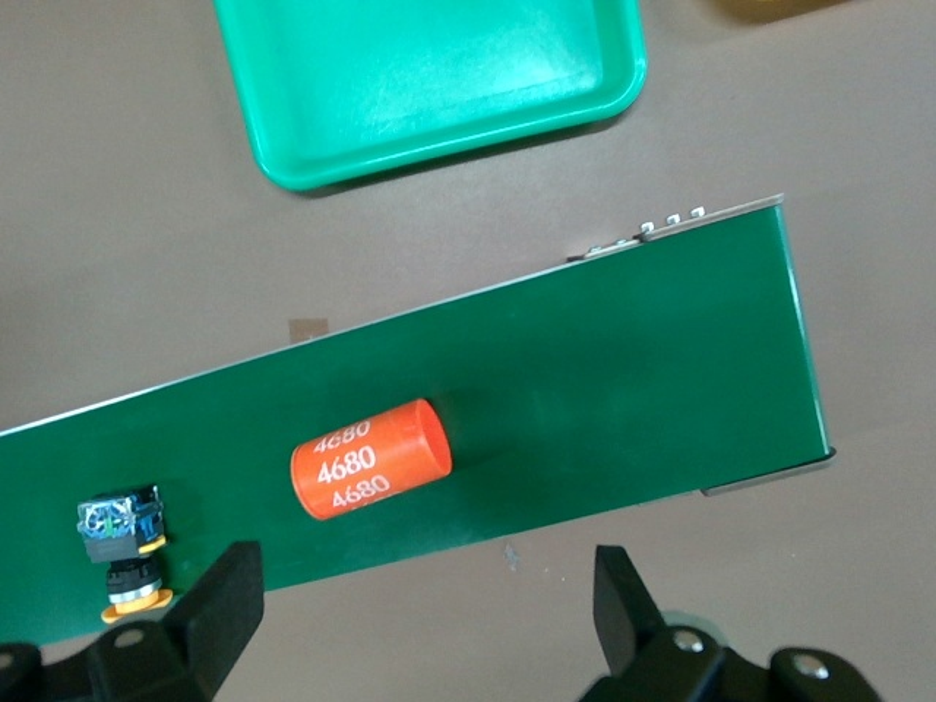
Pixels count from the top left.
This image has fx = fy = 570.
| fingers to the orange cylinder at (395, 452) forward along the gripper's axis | 12.9 centimeters |
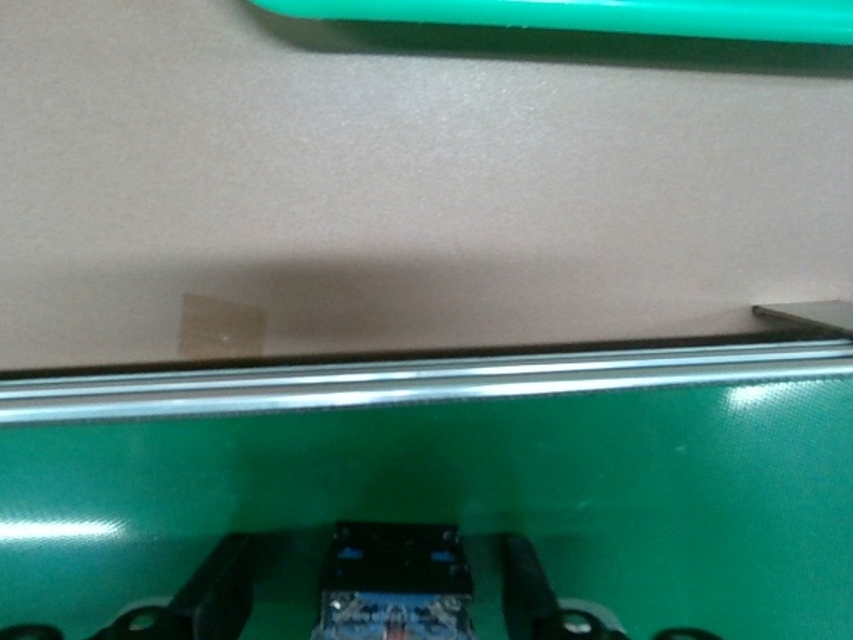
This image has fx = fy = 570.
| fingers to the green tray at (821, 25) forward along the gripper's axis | 1.0 centimeters |
